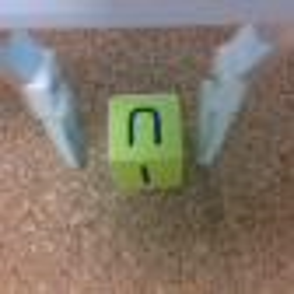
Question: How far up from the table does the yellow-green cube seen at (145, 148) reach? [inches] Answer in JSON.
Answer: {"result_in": 1.3}

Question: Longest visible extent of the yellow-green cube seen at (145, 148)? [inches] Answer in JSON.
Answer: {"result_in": 1.7}

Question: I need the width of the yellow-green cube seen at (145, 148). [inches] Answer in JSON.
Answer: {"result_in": 1.2}

